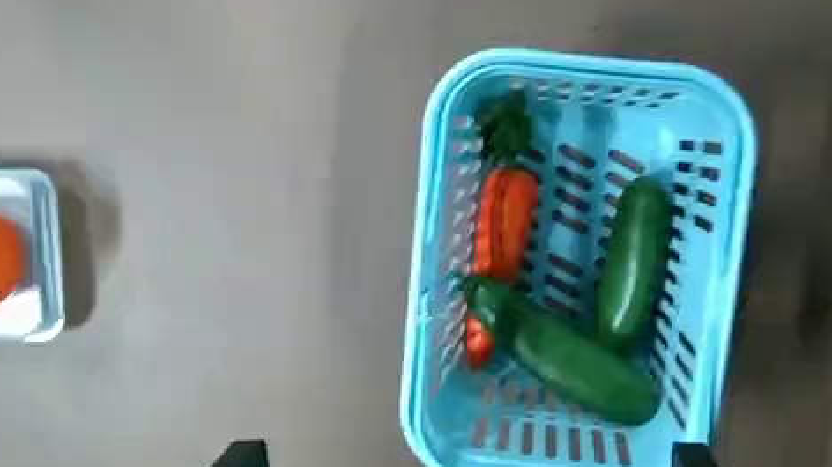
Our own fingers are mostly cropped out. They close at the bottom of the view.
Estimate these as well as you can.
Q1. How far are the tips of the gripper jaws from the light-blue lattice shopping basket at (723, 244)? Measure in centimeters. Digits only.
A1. 30.0

